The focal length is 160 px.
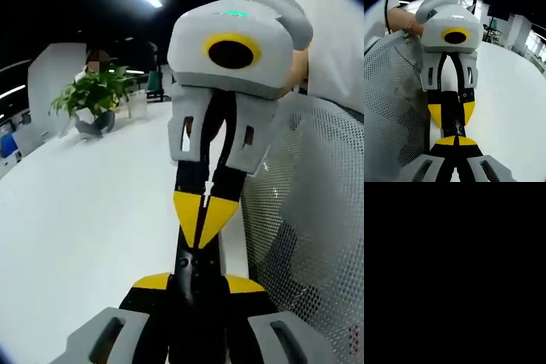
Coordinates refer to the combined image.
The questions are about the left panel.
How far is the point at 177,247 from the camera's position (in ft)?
0.49

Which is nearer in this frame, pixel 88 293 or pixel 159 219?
pixel 88 293

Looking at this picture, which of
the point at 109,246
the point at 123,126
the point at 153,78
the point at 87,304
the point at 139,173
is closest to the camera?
the point at 87,304

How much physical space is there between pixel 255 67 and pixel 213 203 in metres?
0.11

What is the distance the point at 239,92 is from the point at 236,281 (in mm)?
134

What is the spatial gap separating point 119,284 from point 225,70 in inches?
7.64

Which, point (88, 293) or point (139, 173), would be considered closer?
point (88, 293)

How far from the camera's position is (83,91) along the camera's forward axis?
19.02 inches

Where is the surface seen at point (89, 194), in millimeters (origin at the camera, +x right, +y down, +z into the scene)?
(-159, 18, 242)

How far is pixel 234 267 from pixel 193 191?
83 millimetres

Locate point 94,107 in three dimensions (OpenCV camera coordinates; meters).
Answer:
(-0.366, -0.311, 0.543)

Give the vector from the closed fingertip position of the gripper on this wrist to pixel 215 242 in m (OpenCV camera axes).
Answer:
(0.021, 0.000, 0.029)

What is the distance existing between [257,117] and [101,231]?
20.5 cm

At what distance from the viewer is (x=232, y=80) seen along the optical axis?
3.63 inches

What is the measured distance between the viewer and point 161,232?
17.1cm

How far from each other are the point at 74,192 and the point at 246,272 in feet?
0.97

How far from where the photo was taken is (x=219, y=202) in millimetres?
126

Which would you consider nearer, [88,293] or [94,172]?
[88,293]

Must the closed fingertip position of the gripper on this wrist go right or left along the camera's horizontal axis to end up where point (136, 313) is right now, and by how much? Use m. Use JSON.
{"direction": "left", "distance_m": 0.036}

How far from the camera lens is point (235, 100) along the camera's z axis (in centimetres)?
11.0

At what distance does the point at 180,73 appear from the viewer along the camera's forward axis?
0.10 metres

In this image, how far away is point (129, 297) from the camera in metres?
0.07

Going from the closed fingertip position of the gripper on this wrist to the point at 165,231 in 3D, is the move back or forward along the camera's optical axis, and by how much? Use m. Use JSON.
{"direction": "forward", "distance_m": 0.054}

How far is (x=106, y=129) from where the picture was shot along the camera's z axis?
0.57 m

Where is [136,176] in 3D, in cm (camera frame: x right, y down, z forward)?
(-8.0, -1.1, 27.6)

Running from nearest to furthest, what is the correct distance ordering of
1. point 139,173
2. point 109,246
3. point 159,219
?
point 109,246, point 159,219, point 139,173

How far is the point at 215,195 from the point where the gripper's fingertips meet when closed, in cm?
5.2
